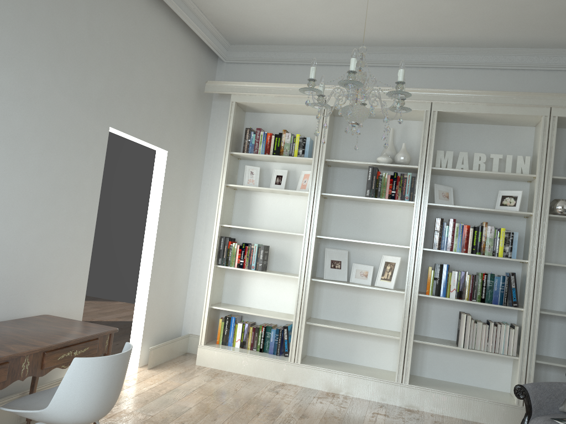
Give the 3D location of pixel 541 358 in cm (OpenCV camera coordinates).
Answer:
(220, 125, 418)

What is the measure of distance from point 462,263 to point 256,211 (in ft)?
6.86

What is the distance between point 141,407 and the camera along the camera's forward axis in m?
3.50

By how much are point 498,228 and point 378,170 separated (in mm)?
1219

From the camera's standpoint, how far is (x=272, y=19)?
180 inches

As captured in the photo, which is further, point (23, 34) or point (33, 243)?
point (33, 243)

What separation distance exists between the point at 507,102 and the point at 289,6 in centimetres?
206

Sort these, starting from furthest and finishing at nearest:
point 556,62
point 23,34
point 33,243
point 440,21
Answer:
point 556,62
point 440,21
point 33,243
point 23,34

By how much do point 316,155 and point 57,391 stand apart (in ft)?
10.3

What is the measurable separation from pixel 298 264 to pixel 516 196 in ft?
6.94

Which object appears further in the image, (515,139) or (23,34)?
(515,139)

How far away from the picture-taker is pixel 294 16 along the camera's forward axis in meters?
4.45

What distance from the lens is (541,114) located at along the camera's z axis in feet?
13.7

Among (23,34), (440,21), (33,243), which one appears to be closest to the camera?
(23,34)

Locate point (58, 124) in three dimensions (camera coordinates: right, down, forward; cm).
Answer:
(-146, -57, 318)

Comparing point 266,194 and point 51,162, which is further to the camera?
point 266,194

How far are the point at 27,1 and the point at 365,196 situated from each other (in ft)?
10.7

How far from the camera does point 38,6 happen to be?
293 cm

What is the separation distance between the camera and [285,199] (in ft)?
16.7

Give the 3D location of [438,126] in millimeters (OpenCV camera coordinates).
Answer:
(1508, -827, 4749)

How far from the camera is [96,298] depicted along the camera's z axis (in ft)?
25.9

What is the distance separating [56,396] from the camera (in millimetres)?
2091

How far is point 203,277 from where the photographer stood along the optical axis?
5.24 m
